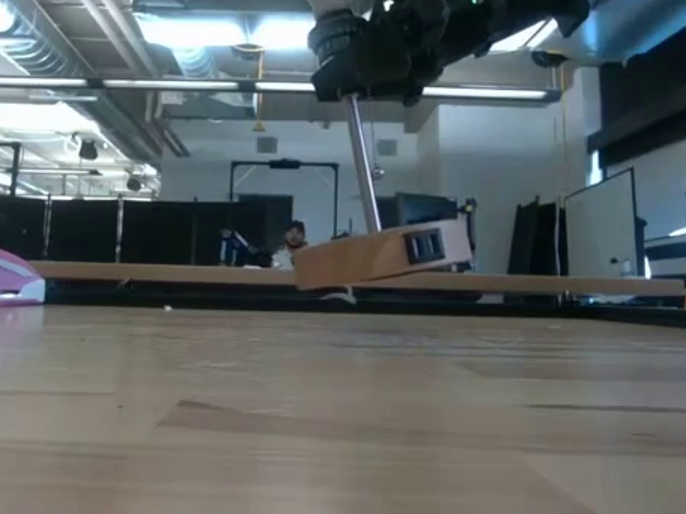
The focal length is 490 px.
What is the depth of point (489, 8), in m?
0.38
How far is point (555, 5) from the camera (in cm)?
38.2
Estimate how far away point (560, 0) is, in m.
0.38
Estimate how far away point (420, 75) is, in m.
0.46
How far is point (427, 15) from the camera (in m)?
0.32
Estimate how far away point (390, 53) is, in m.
0.38
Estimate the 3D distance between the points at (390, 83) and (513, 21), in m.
0.10
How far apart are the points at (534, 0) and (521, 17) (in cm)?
1.4
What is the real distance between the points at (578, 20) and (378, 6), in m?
0.16
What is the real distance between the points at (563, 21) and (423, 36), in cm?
15.9
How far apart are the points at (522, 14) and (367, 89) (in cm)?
13.0
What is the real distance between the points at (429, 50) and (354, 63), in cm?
6.4
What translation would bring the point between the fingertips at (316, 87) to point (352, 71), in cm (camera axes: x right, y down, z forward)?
2.7, -0.3, -3.2
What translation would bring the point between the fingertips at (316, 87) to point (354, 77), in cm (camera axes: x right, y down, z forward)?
2.8, 0.2, -3.2
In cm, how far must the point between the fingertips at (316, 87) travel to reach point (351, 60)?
4.3
